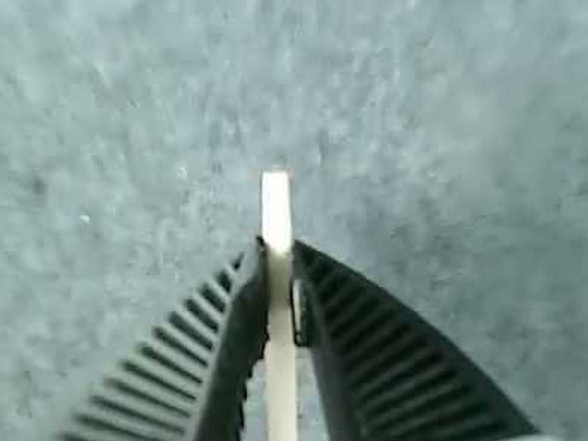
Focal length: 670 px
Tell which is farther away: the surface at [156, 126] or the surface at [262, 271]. surface at [156, 126]
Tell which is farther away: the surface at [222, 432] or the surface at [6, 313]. surface at [6, 313]
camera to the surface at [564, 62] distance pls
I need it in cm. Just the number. 19.2
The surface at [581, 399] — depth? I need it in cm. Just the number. 21.3
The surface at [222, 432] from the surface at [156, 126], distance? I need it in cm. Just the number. 11.1
